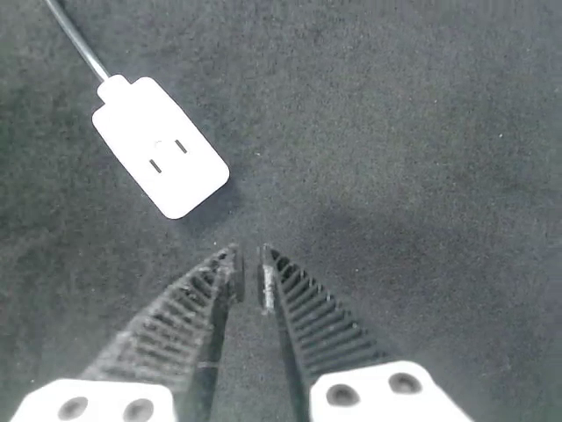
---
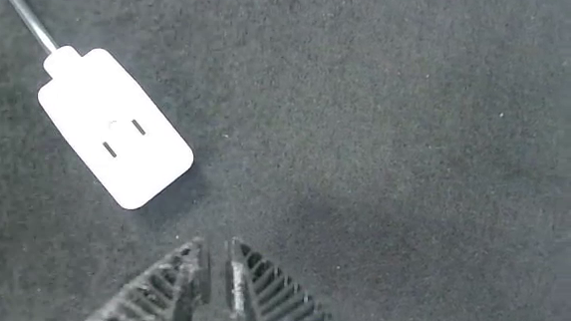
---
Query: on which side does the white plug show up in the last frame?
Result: left
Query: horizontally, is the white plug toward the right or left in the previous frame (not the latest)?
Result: left
